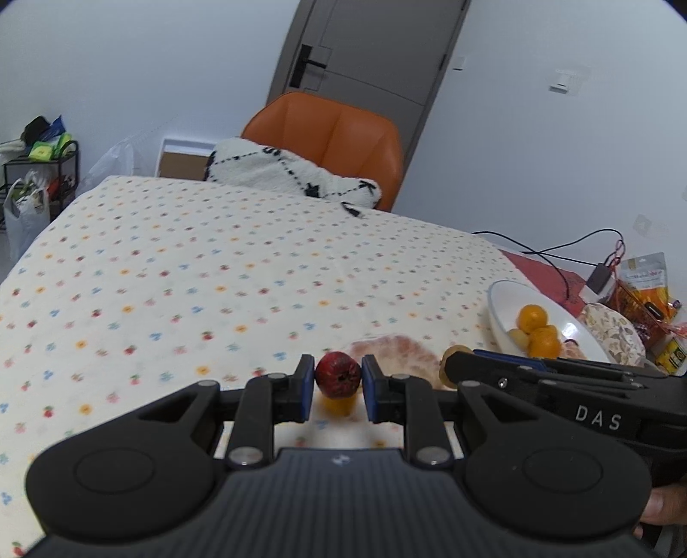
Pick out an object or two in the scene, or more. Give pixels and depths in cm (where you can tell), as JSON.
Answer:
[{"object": "small dark red fruit", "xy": [338, 379], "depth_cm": 14.4}, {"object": "white cushion", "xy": [292, 174], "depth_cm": 80.3}, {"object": "patterned box", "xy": [612, 331], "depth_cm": 36.7}, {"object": "orange chair", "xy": [331, 137], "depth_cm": 90.4}, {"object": "small orange", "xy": [338, 404]}, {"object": "charger", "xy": [599, 277], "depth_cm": 56.9}]

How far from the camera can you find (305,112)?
34.09 inches

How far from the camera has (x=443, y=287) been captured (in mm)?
388

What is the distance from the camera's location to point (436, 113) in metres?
1.578

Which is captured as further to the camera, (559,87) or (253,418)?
(559,87)

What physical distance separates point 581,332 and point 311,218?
41.5cm

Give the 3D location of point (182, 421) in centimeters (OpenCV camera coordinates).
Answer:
(-4.0, 3.4, 6.8)

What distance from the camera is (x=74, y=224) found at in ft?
0.825

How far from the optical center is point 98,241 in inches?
9.80

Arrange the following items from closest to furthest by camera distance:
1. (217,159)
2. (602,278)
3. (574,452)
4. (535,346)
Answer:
1. (574,452)
2. (535,346)
3. (602,278)
4. (217,159)

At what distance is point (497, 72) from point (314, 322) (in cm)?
155.9

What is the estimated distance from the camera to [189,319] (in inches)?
8.60

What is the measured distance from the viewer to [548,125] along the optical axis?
0.915 metres

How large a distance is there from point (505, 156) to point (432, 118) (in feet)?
2.154

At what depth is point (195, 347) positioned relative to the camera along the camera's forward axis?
20.0cm

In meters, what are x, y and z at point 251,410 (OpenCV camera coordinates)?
(-0.024, 0.033, 0.079)

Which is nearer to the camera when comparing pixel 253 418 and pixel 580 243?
pixel 253 418

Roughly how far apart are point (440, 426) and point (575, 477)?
37 millimetres
